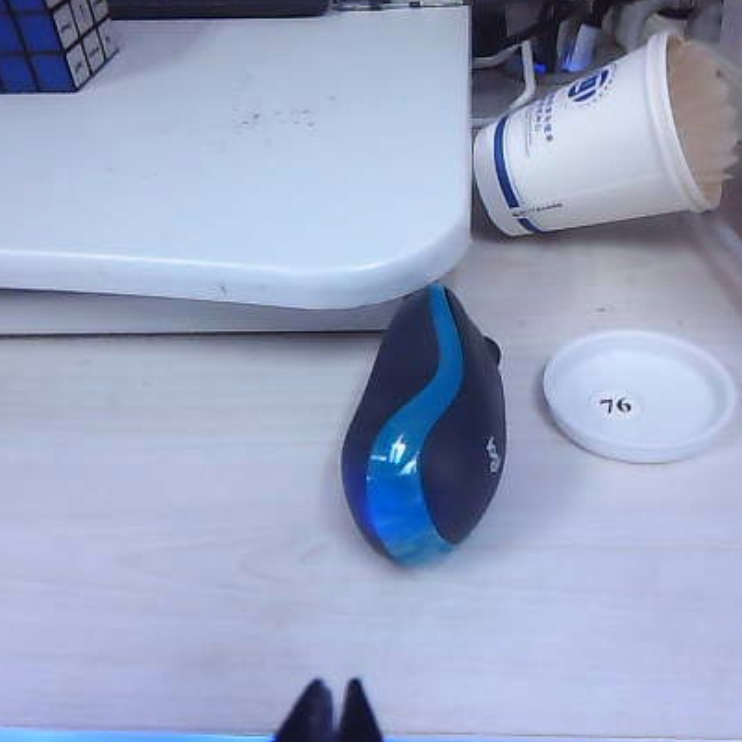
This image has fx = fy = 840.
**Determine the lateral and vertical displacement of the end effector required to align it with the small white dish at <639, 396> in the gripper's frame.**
Move 8.8 centimeters to the right and 9.7 centimeters down.

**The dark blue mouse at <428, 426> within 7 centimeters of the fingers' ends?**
no

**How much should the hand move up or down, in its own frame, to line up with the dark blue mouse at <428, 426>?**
The up/down offset of the dark blue mouse at <428, 426> from the tool axis, in the gripper's frame, is 6.3 centimeters down.

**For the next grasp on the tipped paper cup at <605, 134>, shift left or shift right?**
Should be right.

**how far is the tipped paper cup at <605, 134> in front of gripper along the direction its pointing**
28.2 centimeters forward.

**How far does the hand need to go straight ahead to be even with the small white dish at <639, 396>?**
20.3 centimeters from the fingertips.

